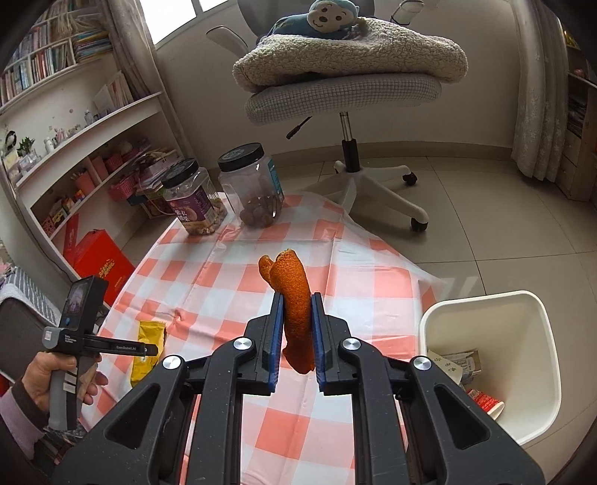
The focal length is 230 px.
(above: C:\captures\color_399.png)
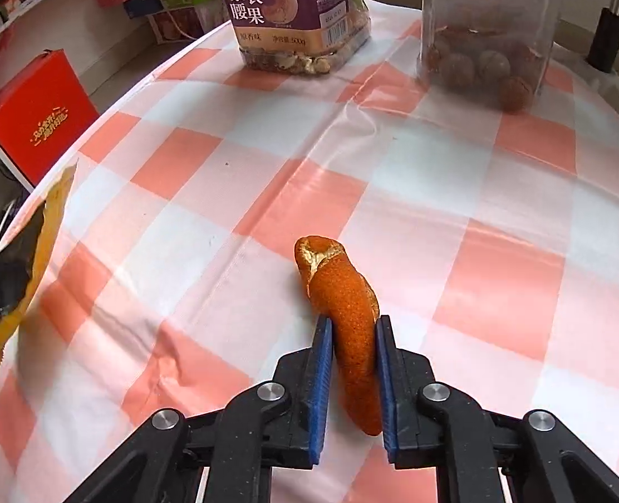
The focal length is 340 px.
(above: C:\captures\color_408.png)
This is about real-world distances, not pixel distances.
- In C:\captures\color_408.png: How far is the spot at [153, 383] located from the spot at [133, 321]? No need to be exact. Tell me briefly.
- Somewhere around 37 mm.
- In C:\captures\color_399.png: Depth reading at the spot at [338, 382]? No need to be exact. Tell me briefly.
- It's about 61 mm away.
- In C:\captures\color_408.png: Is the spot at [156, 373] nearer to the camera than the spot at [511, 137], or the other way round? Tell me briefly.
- The spot at [156, 373], it seems.
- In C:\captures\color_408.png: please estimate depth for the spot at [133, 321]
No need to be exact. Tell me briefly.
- The depth is 164 mm.
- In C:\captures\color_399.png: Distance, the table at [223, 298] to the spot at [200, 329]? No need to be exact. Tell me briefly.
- Roughly 68 mm in a straight line.
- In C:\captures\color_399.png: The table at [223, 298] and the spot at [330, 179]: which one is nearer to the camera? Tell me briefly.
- The closer one is the table at [223, 298].
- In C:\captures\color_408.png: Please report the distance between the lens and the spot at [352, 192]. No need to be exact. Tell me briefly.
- 178 mm, roughly.
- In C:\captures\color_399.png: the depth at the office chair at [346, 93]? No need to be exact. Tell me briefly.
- Roughly 369 mm from the viewpoint.
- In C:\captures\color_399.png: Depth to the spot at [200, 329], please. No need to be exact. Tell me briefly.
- The camera is 328 mm from the spot at [200, 329].
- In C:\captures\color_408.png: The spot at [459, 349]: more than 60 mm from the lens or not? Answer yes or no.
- Yes.
